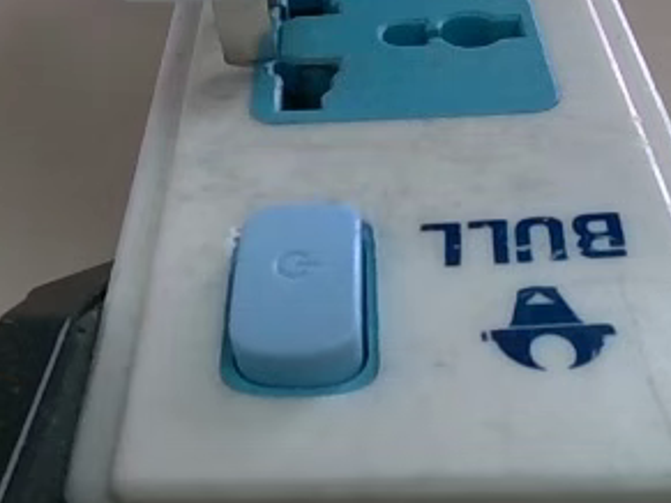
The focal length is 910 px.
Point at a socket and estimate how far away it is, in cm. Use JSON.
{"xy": [409, 38], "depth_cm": 11.0}
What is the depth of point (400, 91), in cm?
9.9
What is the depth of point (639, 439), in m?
0.067
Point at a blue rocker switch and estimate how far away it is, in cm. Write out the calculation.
Pixel: (298, 294)
Edge pixels: (229, 296), (367, 296)
Size in the image = 367 - 229 = 138 px
True size ~ 1.1 cm
Distance from the camera = focal length * true size / size in the image = 910 * 1.1 / 138 = 7.3 cm
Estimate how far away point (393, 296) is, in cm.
7.8
